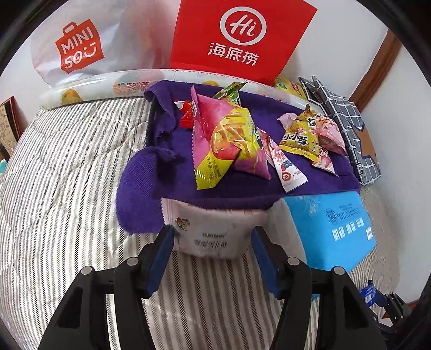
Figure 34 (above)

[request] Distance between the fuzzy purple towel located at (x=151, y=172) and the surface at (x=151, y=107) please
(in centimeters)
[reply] 9.9
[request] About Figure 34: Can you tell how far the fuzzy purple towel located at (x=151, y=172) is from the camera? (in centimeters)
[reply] 12.2
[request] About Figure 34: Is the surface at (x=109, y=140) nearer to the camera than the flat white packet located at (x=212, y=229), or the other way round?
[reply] flat white packet located at (x=212, y=229)
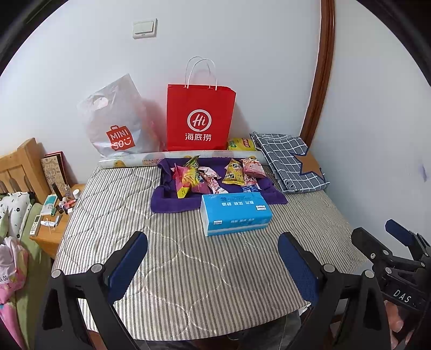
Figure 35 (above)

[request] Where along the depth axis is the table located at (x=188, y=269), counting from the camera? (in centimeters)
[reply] 29.7
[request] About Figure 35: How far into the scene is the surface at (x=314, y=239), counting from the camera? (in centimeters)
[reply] 37.9
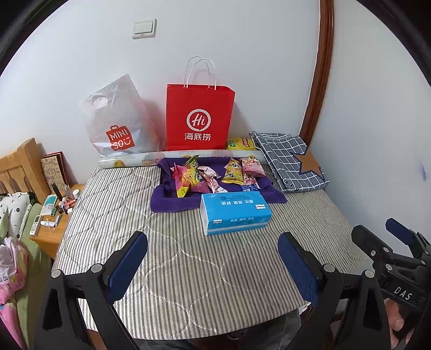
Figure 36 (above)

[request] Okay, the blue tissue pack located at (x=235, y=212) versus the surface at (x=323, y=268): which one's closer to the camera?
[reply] surface at (x=323, y=268)
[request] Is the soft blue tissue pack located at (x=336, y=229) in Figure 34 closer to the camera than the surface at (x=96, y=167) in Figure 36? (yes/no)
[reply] Yes.
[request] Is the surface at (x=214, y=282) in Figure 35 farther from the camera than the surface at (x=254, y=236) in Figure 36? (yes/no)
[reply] No.
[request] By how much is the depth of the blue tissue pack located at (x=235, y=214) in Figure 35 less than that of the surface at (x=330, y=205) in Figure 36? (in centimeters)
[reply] 15.4
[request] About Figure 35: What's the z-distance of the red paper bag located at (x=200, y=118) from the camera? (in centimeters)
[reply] 53.8
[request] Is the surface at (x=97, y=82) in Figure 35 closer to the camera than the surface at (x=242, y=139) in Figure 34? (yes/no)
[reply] No.
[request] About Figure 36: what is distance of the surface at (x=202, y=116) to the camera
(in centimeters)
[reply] 53.7
